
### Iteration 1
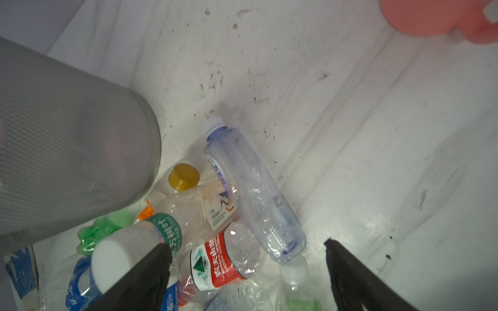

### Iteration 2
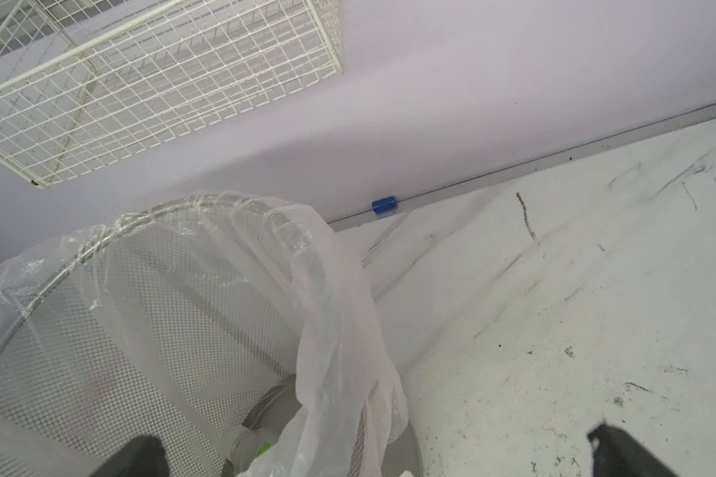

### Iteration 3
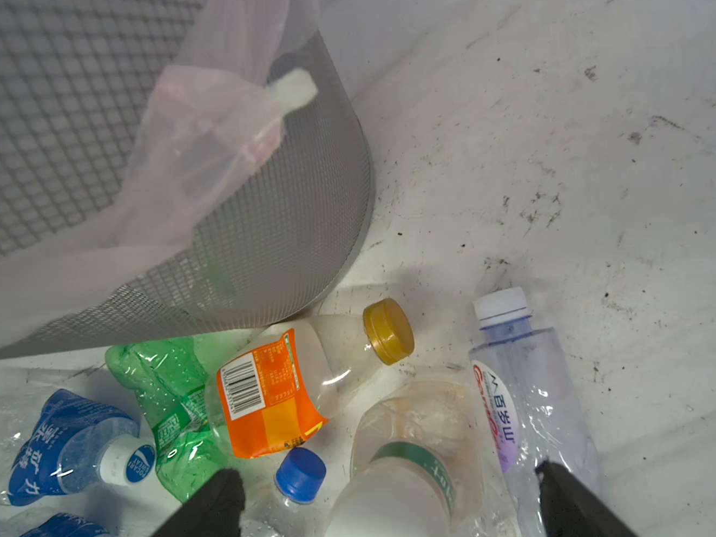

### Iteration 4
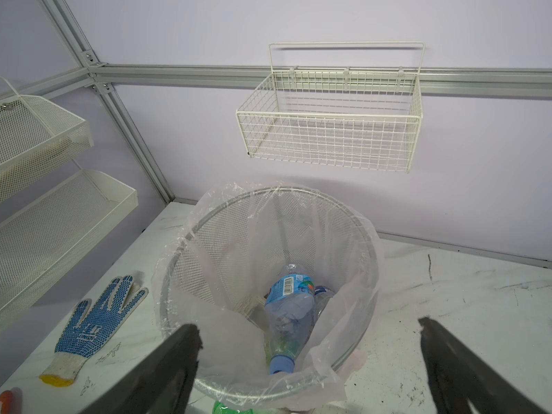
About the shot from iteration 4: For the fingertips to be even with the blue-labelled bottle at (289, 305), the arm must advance 21 centimetres.
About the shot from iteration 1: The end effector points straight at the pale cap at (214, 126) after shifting 4 centimetres to the left and 1 centimetre up.
